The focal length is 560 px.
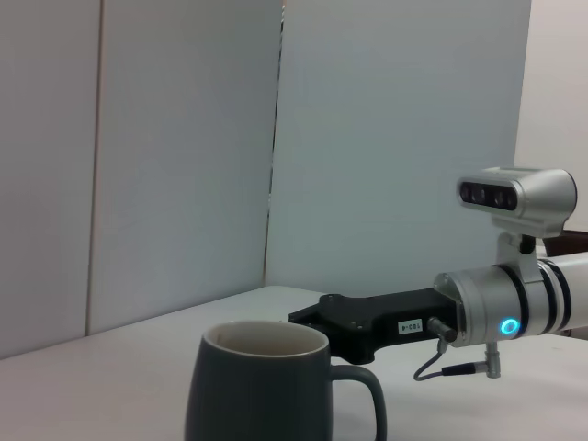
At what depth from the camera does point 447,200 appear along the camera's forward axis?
88.2 centimetres

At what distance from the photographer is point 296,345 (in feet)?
1.133

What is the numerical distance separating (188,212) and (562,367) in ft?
1.588

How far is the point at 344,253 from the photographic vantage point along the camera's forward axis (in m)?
0.926

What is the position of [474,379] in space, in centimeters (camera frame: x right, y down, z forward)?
(18.5, 15.6, 56.0)

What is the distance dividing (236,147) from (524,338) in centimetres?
47.4

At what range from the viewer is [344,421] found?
0.441m

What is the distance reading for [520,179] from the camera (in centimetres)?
38.9

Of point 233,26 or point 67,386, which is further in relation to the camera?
point 233,26

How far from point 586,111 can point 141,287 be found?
88.09 inches

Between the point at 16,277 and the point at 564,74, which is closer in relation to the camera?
the point at 16,277

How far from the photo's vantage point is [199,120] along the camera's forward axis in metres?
0.743

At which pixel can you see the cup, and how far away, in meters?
(261,382), 0.287 meters

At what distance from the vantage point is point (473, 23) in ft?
2.806

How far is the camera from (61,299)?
577 millimetres

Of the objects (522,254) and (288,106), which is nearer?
(522,254)

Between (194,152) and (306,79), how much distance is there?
27.7cm

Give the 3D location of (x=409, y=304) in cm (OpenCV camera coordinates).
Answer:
(9.1, 6.1, 41.8)
